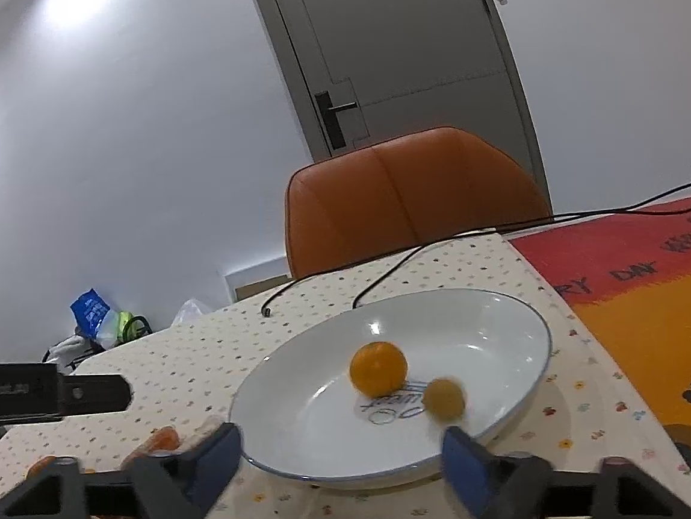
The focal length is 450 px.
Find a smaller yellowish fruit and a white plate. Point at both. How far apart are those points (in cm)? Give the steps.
Smaller yellowish fruit: pixel (445, 397), depth ≈ 25.2 cm
White plate: pixel (507, 323), depth ≈ 29.2 cm
Gap across the image ≈ 6.8 cm
Depth gap = 29.2 - 25.2 = 4.0 cm
Total distance = √(gap across the image² + depth gap²) = √(6.8² + 4.0²) = 7.9 cm
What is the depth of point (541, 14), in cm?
107.3
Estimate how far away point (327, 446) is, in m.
0.276
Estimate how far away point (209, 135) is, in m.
1.701
